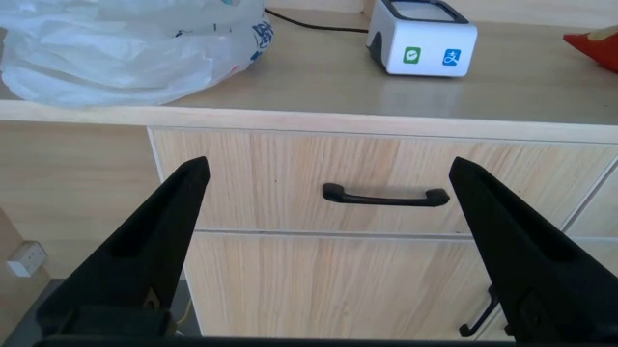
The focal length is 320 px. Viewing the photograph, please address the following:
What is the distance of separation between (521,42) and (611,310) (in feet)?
1.73

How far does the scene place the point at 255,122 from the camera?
266 mm

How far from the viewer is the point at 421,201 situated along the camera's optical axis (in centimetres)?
31.4

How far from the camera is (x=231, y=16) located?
0.27 metres

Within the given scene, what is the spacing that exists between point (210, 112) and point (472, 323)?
51.6 centimetres

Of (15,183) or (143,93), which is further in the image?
(15,183)

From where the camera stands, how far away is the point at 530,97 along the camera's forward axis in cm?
31.6

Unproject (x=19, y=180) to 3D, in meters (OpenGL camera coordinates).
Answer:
(-0.779, -0.001, -0.844)

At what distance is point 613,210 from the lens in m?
0.35

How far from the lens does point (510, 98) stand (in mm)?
311

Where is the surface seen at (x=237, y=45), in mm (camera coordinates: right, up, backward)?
(-60, 115, -267)

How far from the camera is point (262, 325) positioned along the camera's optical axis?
0.48m

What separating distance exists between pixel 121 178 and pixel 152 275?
0.89 metres

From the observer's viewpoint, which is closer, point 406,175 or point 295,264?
point 406,175

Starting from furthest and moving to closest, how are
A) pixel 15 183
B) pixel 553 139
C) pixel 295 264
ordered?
pixel 15 183 → pixel 295 264 → pixel 553 139

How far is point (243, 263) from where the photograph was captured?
386 millimetres

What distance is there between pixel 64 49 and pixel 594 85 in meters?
0.51

